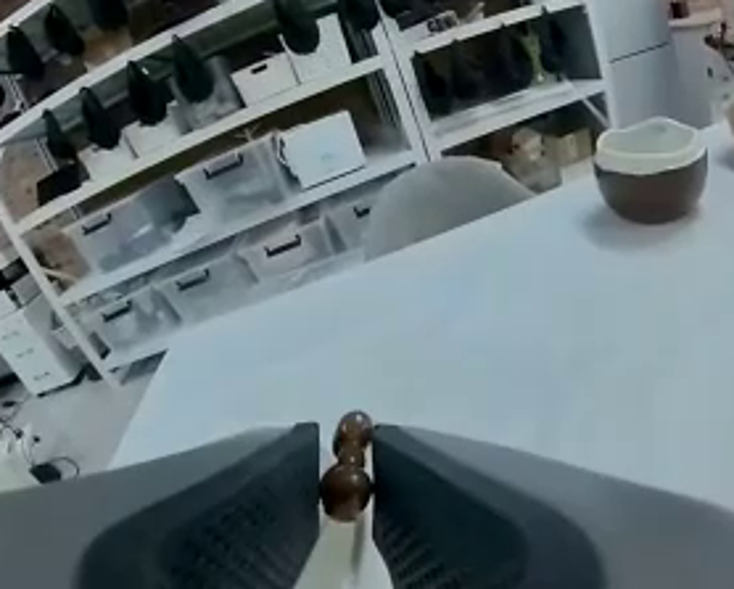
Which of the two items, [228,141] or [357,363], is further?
[228,141]

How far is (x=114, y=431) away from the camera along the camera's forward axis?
78.39 inches

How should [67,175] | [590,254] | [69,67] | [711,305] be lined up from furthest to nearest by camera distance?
[67,175]
[69,67]
[590,254]
[711,305]

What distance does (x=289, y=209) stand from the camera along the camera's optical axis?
1.99 m

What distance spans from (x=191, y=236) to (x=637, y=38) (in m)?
2.84

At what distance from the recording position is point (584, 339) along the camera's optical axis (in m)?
0.28

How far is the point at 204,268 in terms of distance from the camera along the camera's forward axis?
2.05 meters

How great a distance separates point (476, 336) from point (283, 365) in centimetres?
19.0

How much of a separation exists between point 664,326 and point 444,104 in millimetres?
1837

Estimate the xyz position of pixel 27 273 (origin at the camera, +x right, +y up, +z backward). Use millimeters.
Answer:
(-2428, 91, -2344)

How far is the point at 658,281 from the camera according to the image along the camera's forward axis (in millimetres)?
291

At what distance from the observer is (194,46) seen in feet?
5.75

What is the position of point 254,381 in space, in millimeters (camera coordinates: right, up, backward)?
(-111, -88, -391)

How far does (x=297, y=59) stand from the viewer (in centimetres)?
163.4

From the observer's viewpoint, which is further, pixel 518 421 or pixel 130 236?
pixel 130 236

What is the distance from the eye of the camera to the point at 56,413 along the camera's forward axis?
7.465ft

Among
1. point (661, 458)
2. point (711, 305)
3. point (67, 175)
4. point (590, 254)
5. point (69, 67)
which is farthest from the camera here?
point (67, 175)

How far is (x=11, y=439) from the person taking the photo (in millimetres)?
2020

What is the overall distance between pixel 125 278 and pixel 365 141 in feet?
5.40

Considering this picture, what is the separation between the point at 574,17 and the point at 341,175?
1626 millimetres

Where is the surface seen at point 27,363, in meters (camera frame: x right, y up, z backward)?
(-2.433, -0.564, -2.370)

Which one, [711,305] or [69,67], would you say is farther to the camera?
[69,67]

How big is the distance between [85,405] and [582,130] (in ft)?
12.09
